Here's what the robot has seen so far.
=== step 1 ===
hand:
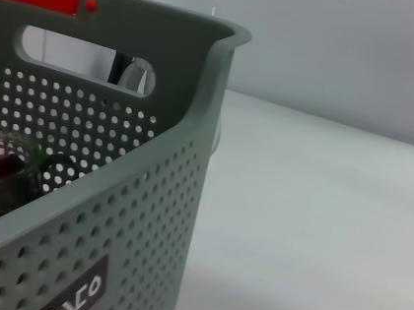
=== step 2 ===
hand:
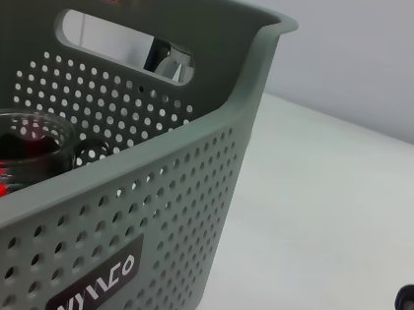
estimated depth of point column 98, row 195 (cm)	20.2
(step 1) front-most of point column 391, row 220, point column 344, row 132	point column 391, row 220
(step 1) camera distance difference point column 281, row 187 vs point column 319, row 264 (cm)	12.8
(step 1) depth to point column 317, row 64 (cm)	87.9
